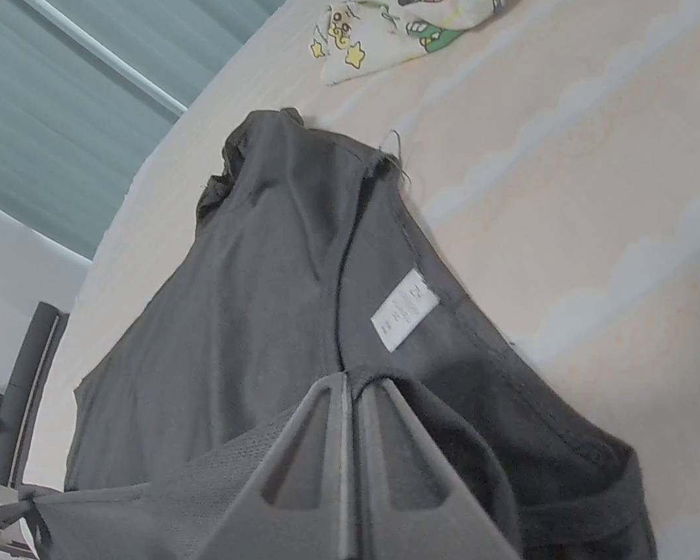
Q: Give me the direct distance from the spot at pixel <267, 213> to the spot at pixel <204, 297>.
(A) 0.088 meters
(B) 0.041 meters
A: (A) 0.088 meters
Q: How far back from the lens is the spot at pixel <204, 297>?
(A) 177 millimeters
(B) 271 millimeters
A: (B) 271 millimeters
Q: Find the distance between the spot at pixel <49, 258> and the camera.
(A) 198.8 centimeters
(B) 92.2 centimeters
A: (A) 198.8 centimeters
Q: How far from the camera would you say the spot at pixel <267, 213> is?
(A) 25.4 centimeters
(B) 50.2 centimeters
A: (A) 25.4 centimeters
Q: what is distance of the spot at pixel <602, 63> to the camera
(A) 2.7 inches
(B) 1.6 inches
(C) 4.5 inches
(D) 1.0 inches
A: (C) 4.5 inches
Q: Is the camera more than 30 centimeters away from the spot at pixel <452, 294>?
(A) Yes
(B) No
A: (B) No
